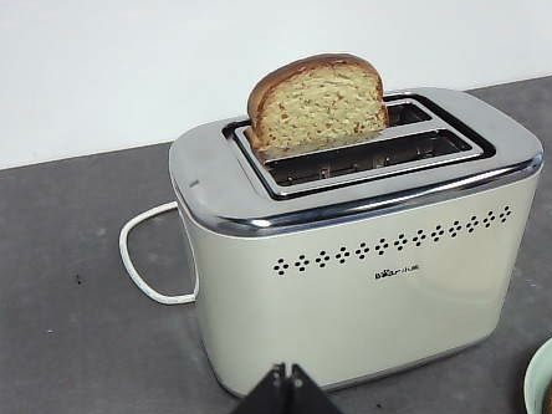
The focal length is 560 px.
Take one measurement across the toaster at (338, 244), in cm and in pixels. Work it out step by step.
Actual size ≈ 17.8 cm
Endpoints: (323, 149), (361, 381)
Size in the image = sqrt((361 - 323)^2 + (381 - 149)^2) = 235 px
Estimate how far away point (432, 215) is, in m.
0.353
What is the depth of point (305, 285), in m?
0.358
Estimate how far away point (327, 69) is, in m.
0.389
